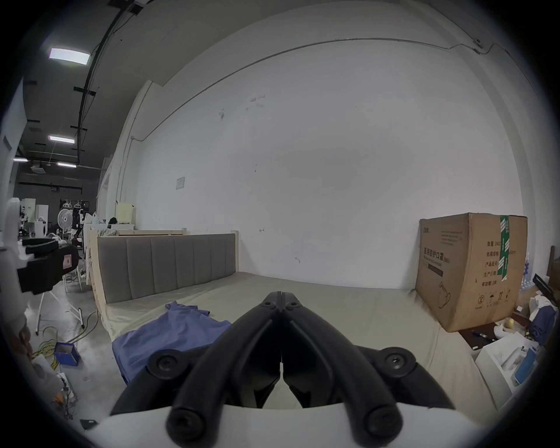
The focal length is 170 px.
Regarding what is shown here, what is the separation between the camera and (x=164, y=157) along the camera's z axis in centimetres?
233.9

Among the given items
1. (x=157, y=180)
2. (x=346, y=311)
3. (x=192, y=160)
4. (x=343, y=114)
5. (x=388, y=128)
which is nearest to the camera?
(x=346, y=311)

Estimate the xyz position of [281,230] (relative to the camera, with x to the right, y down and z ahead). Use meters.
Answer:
(0.017, 0.053, 1.353)

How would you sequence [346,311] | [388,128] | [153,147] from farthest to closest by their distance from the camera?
[153,147] > [388,128] > [346,311]

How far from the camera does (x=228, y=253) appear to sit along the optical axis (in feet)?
4.560

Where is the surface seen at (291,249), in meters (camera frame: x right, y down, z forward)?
(0.096, 0.198, 1.308)

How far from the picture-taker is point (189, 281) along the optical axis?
3.269 feet

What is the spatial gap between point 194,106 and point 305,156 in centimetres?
228.5

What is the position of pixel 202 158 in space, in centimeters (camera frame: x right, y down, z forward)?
(-96.2, -82.3, 183.0)

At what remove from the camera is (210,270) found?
1.177 meters

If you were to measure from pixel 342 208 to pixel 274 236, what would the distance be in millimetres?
598

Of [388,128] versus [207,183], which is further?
[207,183]

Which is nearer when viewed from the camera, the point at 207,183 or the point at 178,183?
the point at 207,183

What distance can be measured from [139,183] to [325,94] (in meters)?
4.144

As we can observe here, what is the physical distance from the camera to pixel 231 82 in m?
1.745

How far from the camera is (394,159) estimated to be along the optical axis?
973 mm

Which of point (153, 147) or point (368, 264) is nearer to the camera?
point (368, 264)

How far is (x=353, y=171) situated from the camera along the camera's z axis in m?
1.116

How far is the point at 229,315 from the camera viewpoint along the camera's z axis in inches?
26.97

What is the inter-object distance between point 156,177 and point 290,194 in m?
2.708

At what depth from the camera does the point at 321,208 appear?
3.988ft

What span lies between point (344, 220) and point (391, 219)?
347mm

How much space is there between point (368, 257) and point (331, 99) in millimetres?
1381
